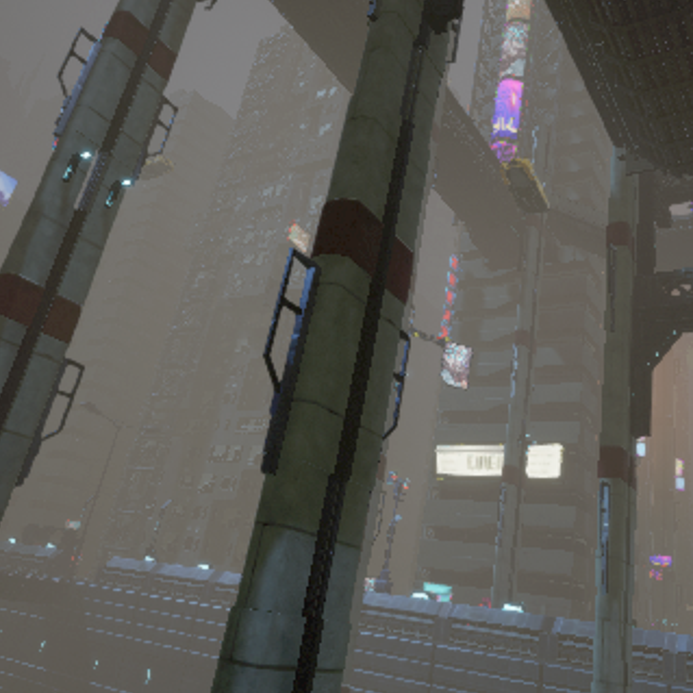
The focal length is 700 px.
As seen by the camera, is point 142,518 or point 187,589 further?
point 142,518

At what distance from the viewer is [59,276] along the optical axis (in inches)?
748

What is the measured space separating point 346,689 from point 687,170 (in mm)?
22855

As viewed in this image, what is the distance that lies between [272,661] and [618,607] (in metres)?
15.7

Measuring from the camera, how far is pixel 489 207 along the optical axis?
49.9m

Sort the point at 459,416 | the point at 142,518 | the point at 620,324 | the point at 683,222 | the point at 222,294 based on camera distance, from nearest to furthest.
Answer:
the point at 620,324 → the point at 683,222 → the point at 459,416 → the point at 142,518 → the point at 222,294

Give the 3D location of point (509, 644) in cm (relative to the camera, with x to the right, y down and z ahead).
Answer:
(845, 1507, 3567)

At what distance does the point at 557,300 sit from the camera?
55138mm

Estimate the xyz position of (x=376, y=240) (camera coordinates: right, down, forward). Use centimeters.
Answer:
(58, -192, 1225)

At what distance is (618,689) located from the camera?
20.8m

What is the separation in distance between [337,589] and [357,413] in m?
2.68

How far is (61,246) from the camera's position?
63.3 ft

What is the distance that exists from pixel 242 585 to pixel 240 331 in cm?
7042

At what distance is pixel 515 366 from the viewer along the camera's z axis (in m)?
43.8

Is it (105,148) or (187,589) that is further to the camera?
(187,589)

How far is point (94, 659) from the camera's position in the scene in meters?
52.3

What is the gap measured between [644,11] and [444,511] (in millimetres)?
41945

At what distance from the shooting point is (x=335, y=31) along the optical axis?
122ft

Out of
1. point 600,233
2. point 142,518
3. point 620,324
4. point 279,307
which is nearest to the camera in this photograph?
point 279,307

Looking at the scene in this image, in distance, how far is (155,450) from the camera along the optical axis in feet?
255

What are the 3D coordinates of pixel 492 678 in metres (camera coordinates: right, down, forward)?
(7.42, 16.48, 35.10)

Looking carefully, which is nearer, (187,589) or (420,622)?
(420,622)

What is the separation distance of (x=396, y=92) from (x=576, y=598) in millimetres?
43526
